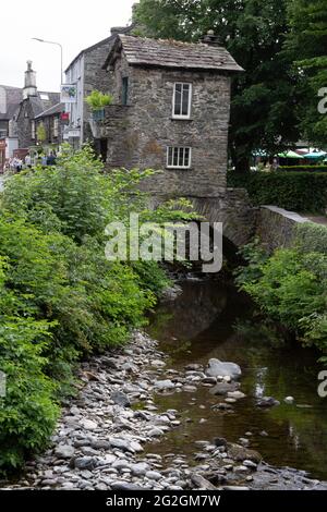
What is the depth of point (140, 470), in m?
8.422
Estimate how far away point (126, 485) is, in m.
7.793
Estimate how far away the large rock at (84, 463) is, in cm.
825.0
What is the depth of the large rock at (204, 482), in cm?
825.8
